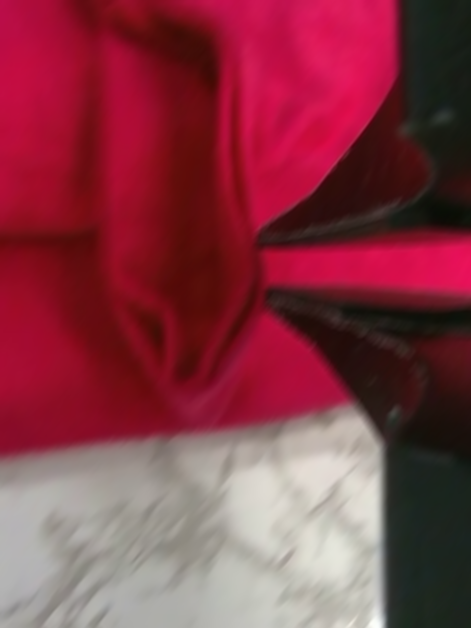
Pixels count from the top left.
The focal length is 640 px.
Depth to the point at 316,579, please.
approximately 16.5 cm

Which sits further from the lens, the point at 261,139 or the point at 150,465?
the point at 261,139

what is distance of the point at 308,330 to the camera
approximately 11.1 cm

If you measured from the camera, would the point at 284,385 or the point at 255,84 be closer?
the point at 284,385

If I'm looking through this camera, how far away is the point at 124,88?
approximately 18.0 cm

